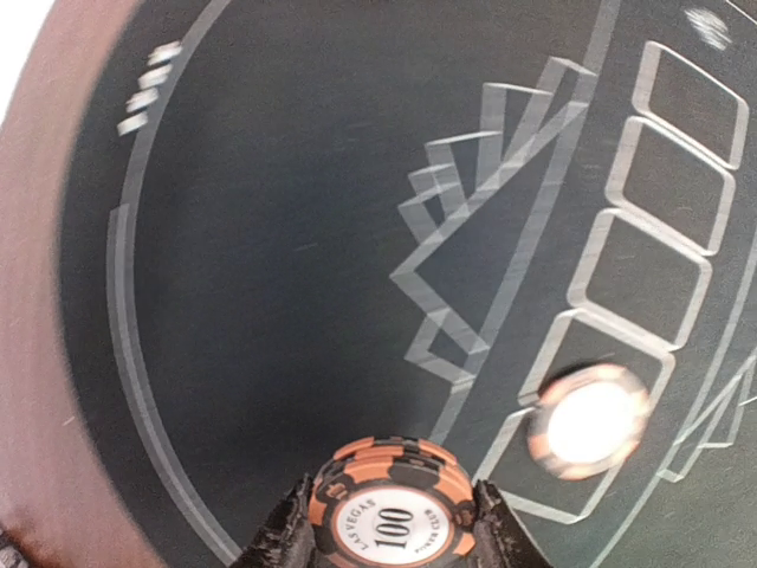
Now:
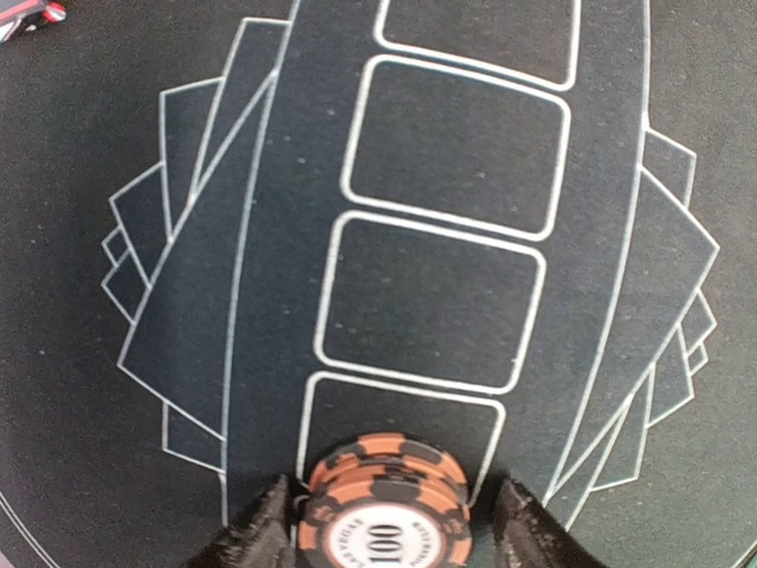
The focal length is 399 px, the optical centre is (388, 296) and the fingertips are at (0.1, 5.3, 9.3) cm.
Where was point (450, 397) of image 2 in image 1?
[645, 344]
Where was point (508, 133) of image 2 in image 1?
[700, 186]
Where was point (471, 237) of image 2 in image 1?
[673, 243]
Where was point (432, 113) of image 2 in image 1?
[664, 162]
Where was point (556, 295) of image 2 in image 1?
[711, 293]
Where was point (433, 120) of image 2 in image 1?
[664, 166]
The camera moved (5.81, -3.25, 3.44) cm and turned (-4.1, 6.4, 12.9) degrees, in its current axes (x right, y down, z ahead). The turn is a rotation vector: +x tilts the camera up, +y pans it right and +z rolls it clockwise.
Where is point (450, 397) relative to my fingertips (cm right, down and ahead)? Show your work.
Same point in image 1: (645, 344)
Lens distortion: too large to triangulate
Depth ≈ 8.8 cm
Right of the camera = (x - centre x) · depth / focal length = (450 - 388) · 8.8 / 399 = 1.4 cm
Down from the camera = (y - centre y) · depth / focal length = (397 - 296) · 8.8 / 399 = 2.2 cm
Offset = (right, down, depth) - fingertips = (1.4, 2.2, 8.8) - (0.1, 5.3, 9.3) = (1.3, -3.1, -0.5) cm
Between the fingers? no
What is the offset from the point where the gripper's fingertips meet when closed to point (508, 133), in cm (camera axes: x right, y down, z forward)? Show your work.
Same point in image 1: (700, 186)
Lens distortion: too large to triangulate
Depth ≈ 7.8 cm
Right of the camera ≈ 2.6 cm
Down from the camera ≈ -3.5 cm
Offset = (right, down, depth) - fingertips = (2.6, -3.5, 7.8) - (0.1, 5.3, 9.3) = (2.5, -8.8, -1.5) cm
Between the fingers? no
